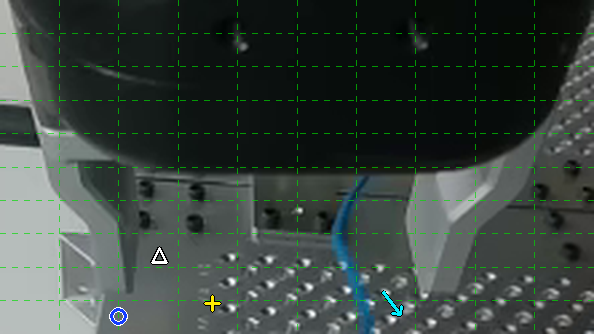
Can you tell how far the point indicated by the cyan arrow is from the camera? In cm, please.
41.2 cm
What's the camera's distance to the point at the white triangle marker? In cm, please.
42.5 cm
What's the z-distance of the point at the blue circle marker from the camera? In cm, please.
38.3 cm
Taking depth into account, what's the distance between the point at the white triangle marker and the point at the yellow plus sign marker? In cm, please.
4.6 cm
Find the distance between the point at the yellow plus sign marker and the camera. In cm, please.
39.9 cm
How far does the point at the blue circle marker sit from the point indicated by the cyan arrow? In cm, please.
14.1 cm
